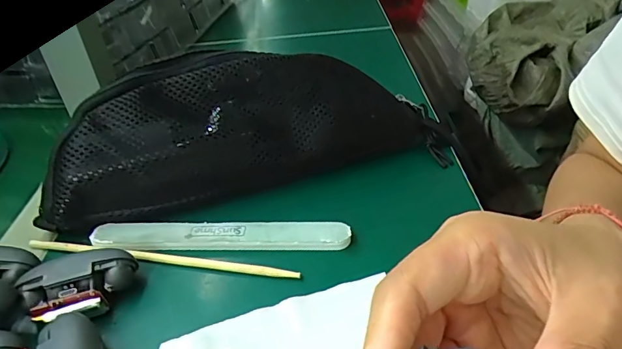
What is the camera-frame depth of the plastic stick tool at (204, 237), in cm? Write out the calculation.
Opposite edges: (89, 236), (351, 236)
Physical size across the line of sight ≈ 17.5 cm
Size in pixels = 351 - 89 = 262 px
Focal length ≈ 440 px
Distance = focal length × physical size / size in pixels = 440 × 17.5 / 262 = 29.4 cm
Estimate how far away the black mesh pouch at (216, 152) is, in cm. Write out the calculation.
Opposite edges: (36, 217), (451, 139)
Physical size across the line of sight ≈ 31.2 cm
Size in pixels = √((451 - 36)² + (217 - 139)²) = 422 px
Distance = focal length × physical size / size in pixels = 440 × 31.2 / 422 = 32.5 cm
